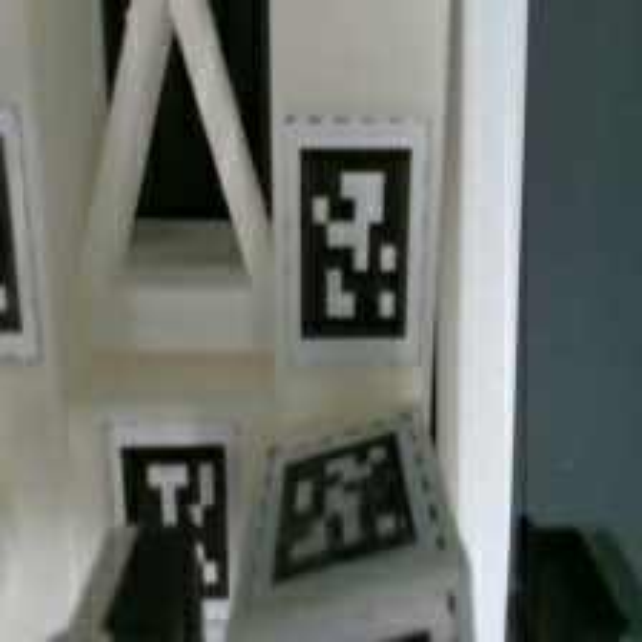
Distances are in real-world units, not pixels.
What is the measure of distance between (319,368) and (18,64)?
58 mm

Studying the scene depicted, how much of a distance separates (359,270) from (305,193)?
0.042 ft

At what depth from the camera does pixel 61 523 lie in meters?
0.089

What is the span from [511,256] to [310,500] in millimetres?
109

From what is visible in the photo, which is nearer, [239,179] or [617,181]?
[239,179]

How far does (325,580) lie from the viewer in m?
0.060

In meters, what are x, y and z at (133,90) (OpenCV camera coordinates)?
(-0.036, -0.024, 0.084)

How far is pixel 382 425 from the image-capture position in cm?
8.1

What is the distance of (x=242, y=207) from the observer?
8.8 cm

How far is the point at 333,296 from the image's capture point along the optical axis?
8.3 cm

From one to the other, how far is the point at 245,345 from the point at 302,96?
31 millimetres

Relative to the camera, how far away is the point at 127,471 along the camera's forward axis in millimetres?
88

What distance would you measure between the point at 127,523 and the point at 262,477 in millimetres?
31

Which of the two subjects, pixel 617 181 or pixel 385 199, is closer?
pixel 385 199

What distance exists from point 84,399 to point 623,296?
0.203 meters

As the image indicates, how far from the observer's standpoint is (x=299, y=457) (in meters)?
0.080

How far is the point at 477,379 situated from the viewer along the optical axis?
0.161 meters

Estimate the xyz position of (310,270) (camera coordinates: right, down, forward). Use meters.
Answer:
(-0.003, -0.005, 0.082)

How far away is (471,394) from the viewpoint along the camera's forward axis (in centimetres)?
16.2

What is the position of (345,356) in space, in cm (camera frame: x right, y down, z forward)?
(0.4, 0.4, 8.5)

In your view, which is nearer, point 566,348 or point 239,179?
point 239,179
